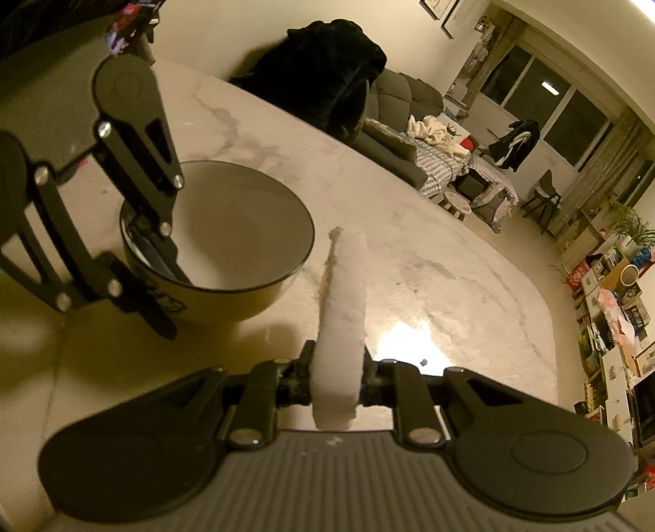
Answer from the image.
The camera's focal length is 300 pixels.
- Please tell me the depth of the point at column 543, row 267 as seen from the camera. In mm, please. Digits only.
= 2839
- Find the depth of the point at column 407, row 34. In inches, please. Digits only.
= 67.6
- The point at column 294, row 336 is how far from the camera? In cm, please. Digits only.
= 21.2
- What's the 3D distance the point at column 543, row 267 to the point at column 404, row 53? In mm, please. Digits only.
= 2574
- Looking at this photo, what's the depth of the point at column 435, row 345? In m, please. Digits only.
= 0.265
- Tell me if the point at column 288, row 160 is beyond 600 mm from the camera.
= No.
